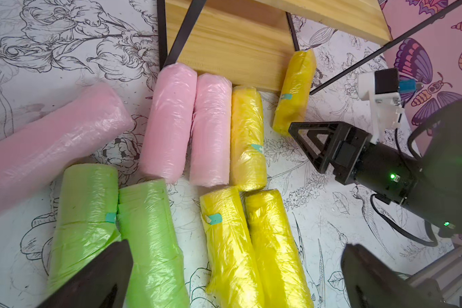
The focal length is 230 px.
Q1. how should the end effector move to reach the yellow roll near 234,285, relative to itself
A1. Left by 0.2 inches; down by 6.7 inches; forward by 3.4 inches

Q2. Tell me how far into the scene the lime green roll near 84,231 sits, measured from the camera.
A2. 7.7 inches

Q3. how far is the paler green roll near 157,294 away from the gripper tips
A3. 6.5 inches

Q4. How far left or right of the fingertips is the lime green roll near 84,231?
A4. Left by 5.2 inches

